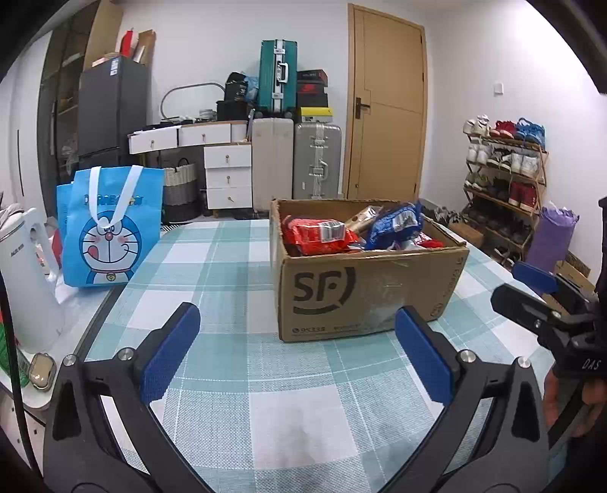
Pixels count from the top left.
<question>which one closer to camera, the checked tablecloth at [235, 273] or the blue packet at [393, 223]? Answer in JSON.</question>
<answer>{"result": "blue packet"}</answer>
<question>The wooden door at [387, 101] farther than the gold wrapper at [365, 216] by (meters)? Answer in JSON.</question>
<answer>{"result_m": 2.128}</answer>
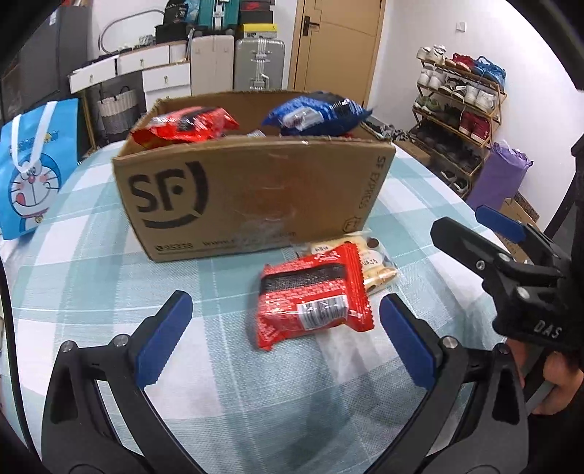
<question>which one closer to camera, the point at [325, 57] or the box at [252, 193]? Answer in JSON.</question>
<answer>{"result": "box at [252, 193]"}</answer>
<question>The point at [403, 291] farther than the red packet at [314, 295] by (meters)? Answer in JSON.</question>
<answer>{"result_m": 0.050}</answer>
